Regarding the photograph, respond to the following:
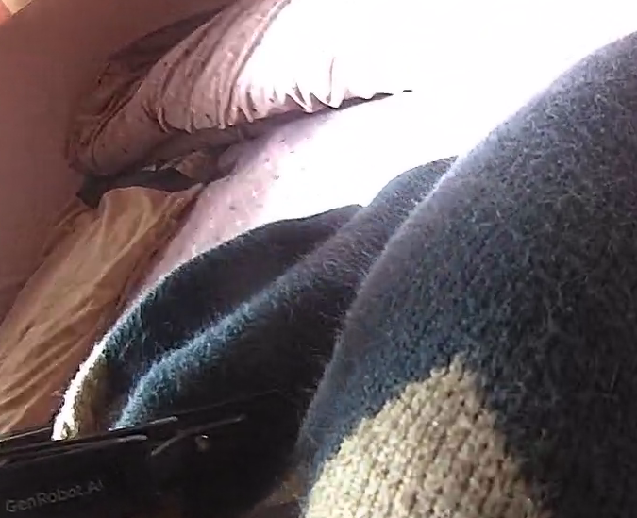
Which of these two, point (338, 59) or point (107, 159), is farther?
point (107, 159)

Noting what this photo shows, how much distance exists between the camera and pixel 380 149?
2.152ft

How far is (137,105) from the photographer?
1.045 meters

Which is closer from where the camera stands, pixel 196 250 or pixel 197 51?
pixel 196 250

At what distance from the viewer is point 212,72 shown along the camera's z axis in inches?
35.55

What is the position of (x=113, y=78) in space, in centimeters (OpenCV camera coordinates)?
(-46.2, -39.1, 118.1)

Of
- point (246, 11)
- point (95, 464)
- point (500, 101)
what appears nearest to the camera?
point (95, 464)

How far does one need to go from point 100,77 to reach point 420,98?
2.828 feet

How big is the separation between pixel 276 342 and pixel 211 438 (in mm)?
39

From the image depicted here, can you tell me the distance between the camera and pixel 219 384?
0.198 m

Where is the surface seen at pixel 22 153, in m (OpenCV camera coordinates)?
(-0.638, -0.230, 1.108)

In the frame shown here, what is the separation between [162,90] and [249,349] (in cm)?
89.2

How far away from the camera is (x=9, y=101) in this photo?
110.5 centimetres

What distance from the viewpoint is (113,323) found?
831 mm

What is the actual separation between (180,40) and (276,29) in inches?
16.63

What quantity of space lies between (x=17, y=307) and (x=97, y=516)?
0.936 m

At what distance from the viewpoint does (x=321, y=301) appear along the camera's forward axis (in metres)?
0.198

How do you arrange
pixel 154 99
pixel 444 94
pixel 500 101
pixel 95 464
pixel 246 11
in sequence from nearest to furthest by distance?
pixel 95 464 → pixel 500 101 → pixel 444 94 → pixel 246 11 → pixel 154 99

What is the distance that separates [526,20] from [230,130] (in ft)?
1.898

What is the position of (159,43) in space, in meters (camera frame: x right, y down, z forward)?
(-0.359, -0.455, 1.160)

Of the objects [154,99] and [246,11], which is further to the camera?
[154,99]

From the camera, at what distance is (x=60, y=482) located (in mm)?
157

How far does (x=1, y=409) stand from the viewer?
729mm
